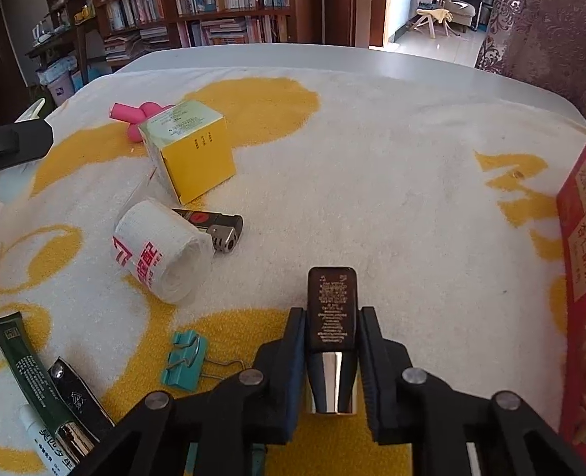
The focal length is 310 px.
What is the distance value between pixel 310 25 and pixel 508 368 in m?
1.412

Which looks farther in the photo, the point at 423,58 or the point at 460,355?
the point at 423,58

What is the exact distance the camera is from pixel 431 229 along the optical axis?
159 mm

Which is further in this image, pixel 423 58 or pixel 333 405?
pixel 423 58

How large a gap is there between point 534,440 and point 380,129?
225 millimetres

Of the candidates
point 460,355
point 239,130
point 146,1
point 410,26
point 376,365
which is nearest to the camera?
point 376,365

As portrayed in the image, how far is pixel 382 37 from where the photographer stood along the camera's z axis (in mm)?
2050

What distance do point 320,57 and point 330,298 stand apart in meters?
0.364

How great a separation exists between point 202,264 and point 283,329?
0.048 metres

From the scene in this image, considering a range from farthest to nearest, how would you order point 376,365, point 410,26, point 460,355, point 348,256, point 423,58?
point 410,26
point 423,58
point 348,256
point 460,355
point 376,365

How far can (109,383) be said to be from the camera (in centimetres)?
11.8

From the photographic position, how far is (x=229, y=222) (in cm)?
16.5

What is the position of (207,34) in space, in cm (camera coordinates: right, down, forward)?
(-47.0, -103.8, 131.8)

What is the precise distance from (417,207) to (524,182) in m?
0.097

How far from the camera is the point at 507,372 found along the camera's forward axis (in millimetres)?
104

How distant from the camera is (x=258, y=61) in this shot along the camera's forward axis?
0.367 m

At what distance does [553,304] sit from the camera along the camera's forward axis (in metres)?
0.118

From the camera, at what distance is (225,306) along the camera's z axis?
142 mm

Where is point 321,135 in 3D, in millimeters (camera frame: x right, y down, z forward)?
(20, -77, 225)

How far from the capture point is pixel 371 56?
0.362 m

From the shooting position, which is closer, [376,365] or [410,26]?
[376,365]

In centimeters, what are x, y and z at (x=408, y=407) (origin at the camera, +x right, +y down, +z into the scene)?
(2.9, 4.4, 6.8)

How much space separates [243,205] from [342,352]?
0.110 metres
